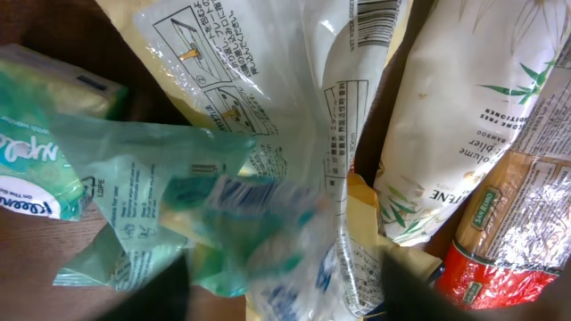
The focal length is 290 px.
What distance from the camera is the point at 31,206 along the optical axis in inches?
5.49

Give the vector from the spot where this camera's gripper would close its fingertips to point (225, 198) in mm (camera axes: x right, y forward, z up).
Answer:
(-21, 8, 20)

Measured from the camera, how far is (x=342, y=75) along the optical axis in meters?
0.102

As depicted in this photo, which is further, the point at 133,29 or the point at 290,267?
the point at 133,29

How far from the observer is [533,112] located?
16.4 cm

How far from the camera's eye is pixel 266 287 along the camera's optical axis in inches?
3.22

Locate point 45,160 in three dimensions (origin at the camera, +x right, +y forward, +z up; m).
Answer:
(-0.110, 0.132, 0.000)

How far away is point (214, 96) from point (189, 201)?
0.168 feet

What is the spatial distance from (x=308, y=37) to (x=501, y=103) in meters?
0.103

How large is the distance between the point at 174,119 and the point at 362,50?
113 millimetres

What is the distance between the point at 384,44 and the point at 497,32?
71mm

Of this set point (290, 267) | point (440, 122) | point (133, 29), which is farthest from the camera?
point (440, 122)

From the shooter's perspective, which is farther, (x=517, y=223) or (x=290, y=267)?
(x=517, y=223)

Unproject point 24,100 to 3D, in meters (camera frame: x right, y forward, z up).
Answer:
(-0.113, 0.124, 0.026)

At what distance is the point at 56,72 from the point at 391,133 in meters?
0.173

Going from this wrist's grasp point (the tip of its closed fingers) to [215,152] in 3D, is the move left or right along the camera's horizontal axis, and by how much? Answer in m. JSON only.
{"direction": "left", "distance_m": 0.032}

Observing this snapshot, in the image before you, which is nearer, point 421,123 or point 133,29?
point 133,29

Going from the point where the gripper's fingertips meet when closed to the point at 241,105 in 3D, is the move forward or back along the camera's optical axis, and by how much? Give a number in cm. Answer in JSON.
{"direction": "forward", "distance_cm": 3.8}

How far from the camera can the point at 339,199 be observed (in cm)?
9.8

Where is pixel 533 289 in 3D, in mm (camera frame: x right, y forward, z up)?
(187, 216, -97)

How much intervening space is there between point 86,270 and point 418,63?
8.18 inches

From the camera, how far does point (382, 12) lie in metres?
0.098

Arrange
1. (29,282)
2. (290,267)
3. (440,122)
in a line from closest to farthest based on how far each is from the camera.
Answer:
(290,267), (440,122), (29,282)

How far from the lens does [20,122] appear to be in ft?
0.413

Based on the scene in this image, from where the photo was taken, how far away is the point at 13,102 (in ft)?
0.406

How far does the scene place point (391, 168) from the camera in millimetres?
174

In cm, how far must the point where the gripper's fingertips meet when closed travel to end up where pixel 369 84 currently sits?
6.8
